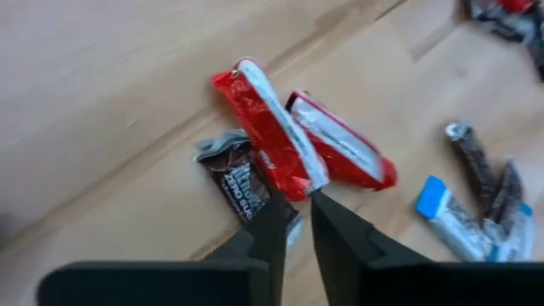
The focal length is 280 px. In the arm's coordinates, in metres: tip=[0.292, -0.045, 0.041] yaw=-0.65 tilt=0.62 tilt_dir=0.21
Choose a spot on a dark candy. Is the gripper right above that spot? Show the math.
Dark candy: at (238, 174)
Where the gripper would land: (259, 199)
Gap right in the image ≈ -0.012 m
Gap up in the image ≈ 0.012 m
Image right, in the arm's axes = (cos(yaw), sin(yaw)) = (cos(-0.65), sin(-0.65)) = (0.796, -0.605)
Image up, in the arm's axes = (-sin(yaw), cos(yaw)) = (0.605, 0.796)
Move = gap right * image right + gap up * image up = -0.012 * (0.796, -0.605) + 0.012 * (0.605, 0.796) = (-0.002, 0.017) m
Target = tip + move = (0.292, -0.045) + (-0.002, 0.017) = (0.290, -0.028) m
Length of the move = sqrt((-0.002)^2 + 0.017^2) = 0.017 m
Lined up (within 0.02 m)? 0.017 < 0.02, so yes
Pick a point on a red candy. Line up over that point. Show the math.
Red candy: at (268, 136)
Where the gripper would land: (259, 199)
Gap right in the image ≈ 0.002 m
Gap up in the image ≈ 0.033 m
Image right, in the arm's axes = (cos(yaw), sin(yaw)) = (cos(-0.65), sin(-0.65)) = (0.796, -0.605)
Image up, in the arm's axes = (-sin(yaw), cos(yaw)) = (0.605, 0.796)
Move = gap right * image right + gap up * image up = 0.002 * (0.796, -0.605) + 0.033 * (0.605, 0.796) = (0.022, 0.025) m
Target = tip + move = (0.292, -0.045) + (0.022, 0.025) = (0.314, -0.020) m
Length of the move = sqrt(0.022^2 + 0.025^2) = 0.033 m
Lined up to begin with (within 0.02 m)? 0.033 >= 0.02, so no
